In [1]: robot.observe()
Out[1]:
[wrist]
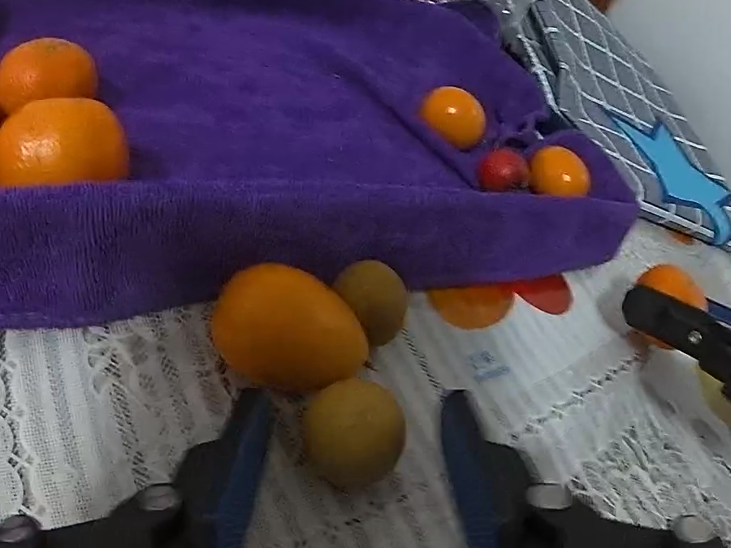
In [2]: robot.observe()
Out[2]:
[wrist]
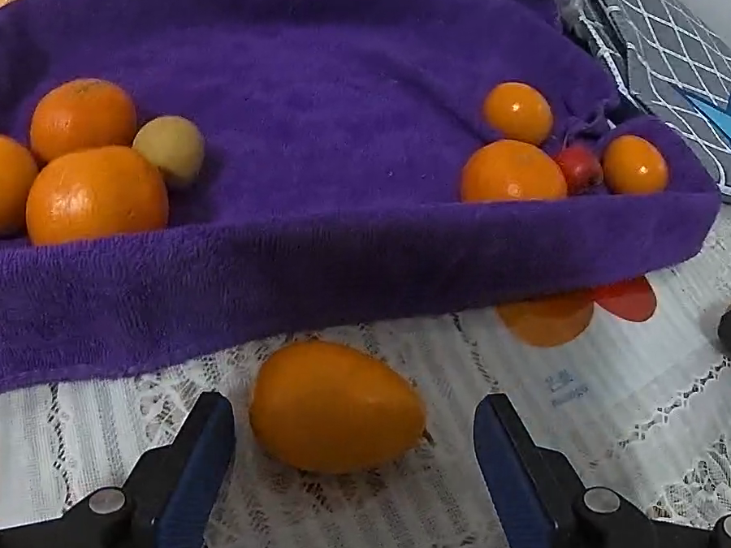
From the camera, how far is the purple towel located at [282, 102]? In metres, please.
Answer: 0.217
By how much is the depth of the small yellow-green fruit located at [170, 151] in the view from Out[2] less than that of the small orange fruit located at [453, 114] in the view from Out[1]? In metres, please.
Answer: 0.076
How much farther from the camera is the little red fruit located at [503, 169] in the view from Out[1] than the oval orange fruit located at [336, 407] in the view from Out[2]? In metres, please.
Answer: 0.107
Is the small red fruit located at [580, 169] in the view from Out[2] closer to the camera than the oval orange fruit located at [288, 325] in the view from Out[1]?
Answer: Nope
